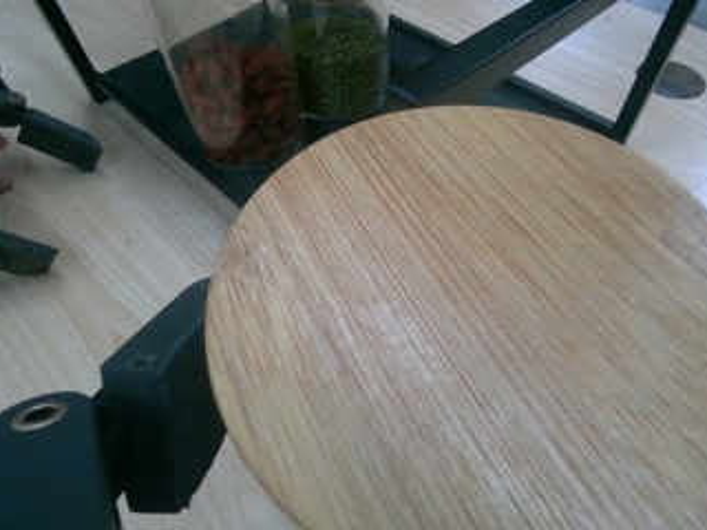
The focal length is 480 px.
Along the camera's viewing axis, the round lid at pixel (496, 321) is 5.7 centimeters out.
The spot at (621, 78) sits 33.8 centimeters from the camera.
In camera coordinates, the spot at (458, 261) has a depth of 6.1 centimeters.
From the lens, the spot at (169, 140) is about 29.2 centimeters away.
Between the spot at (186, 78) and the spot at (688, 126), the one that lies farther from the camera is the spot at (688, 126).
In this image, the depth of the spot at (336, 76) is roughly 27.7 centimeters.
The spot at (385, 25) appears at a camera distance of 27.4 centimeters.
